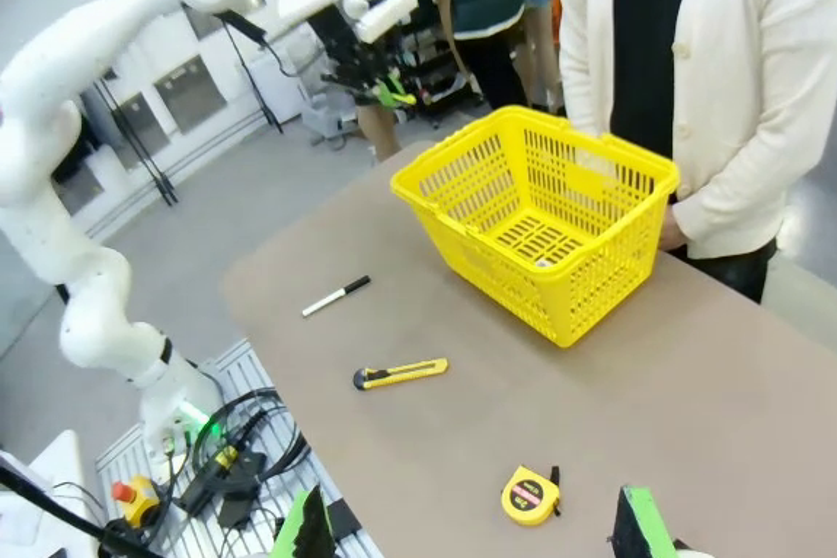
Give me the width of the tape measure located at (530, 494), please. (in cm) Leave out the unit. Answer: 6.5
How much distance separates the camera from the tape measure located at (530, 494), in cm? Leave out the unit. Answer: 57.7
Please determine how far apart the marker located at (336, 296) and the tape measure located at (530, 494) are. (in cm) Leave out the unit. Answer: 51.2
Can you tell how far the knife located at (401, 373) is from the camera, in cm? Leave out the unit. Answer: 75.7
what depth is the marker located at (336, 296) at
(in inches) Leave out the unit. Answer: 35.8
